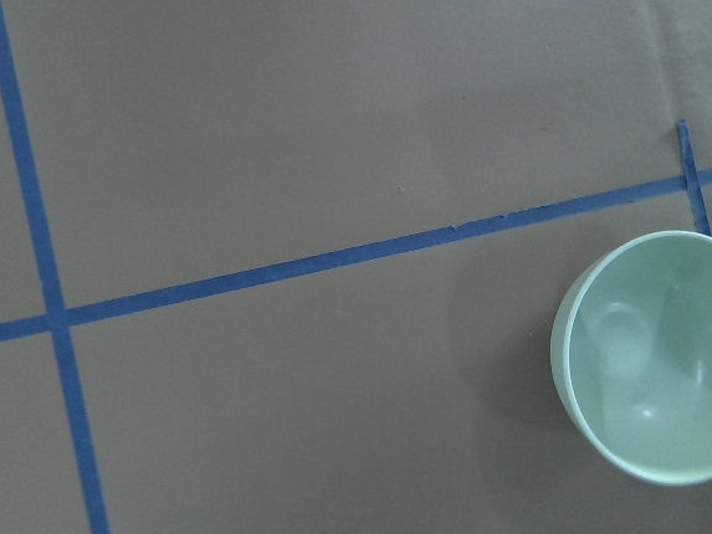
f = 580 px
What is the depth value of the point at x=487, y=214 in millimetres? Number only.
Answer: 362
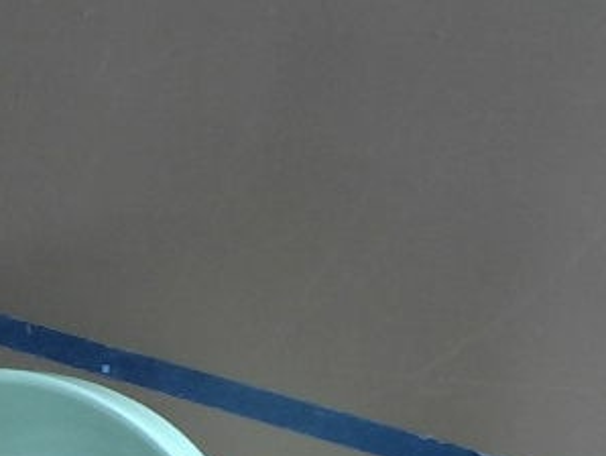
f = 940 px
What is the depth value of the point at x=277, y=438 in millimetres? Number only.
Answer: 285
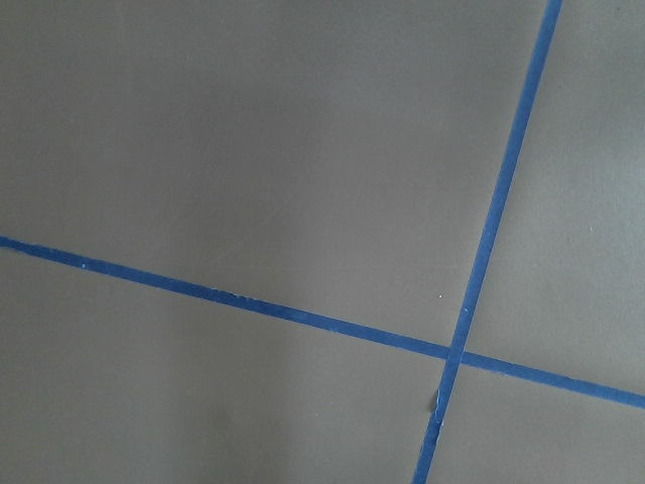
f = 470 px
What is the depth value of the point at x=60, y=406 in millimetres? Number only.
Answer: 359
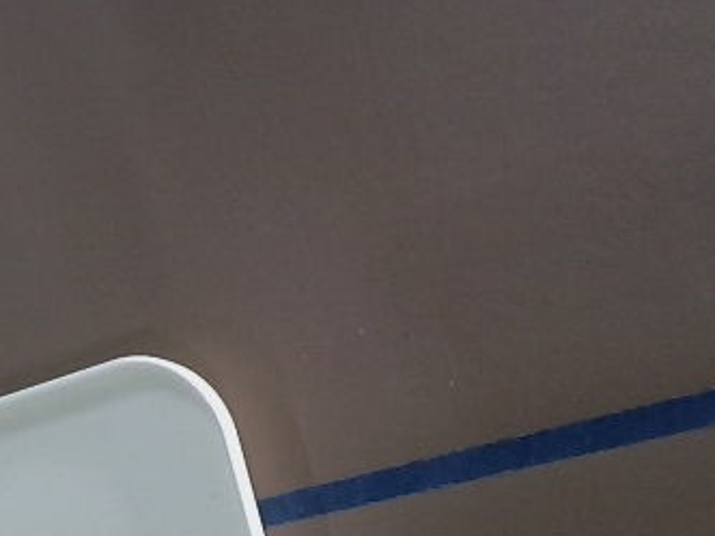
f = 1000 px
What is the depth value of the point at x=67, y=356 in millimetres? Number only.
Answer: 347
